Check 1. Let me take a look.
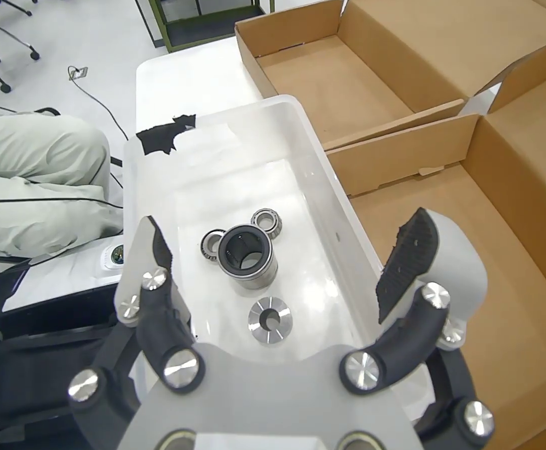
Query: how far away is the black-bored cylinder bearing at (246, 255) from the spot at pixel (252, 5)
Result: 183.9 cm
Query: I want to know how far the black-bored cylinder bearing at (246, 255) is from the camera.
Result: 25.8 cm
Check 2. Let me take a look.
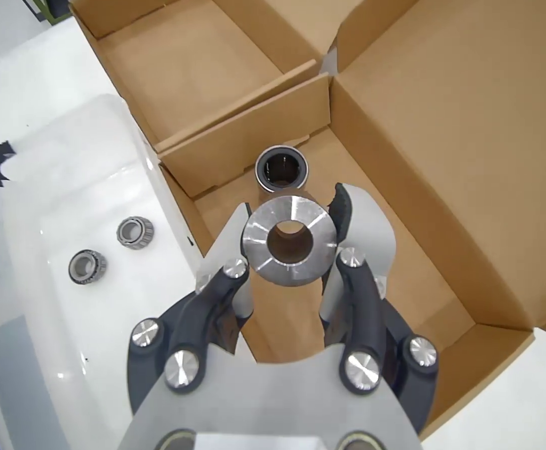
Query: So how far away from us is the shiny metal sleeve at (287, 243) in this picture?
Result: 11.6 cm
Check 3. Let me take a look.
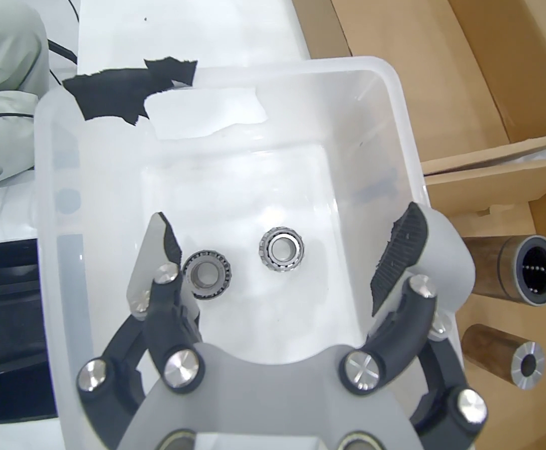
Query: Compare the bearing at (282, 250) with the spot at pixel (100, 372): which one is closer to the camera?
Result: the spot at pixel (100, 372)
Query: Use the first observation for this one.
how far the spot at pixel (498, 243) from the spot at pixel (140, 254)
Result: 34.6 cm
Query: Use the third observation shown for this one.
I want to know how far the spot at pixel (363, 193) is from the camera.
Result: 17.5 cm
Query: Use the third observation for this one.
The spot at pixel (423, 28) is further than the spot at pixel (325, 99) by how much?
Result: 8.3 cm
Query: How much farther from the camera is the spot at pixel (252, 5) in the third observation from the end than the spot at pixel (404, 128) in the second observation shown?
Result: 118.2 cm
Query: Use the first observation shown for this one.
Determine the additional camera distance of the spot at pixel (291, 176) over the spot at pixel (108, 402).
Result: 25.8 cm
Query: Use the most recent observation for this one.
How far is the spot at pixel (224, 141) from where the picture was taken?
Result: 19.6 cm
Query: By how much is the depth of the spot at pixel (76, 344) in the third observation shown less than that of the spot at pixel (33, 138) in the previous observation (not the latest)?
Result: 10.4 cm
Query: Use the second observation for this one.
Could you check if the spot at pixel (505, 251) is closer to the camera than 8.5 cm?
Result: no
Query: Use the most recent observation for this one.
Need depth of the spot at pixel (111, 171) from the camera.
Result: 19.4 cm
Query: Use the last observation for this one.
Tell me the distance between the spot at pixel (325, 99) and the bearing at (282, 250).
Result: 12.1 cm
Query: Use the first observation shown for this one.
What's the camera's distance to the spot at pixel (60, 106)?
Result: 137.1 cm
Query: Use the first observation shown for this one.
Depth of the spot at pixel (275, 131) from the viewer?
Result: 29.1 cm
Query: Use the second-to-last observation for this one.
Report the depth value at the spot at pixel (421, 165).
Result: 20.8 cm
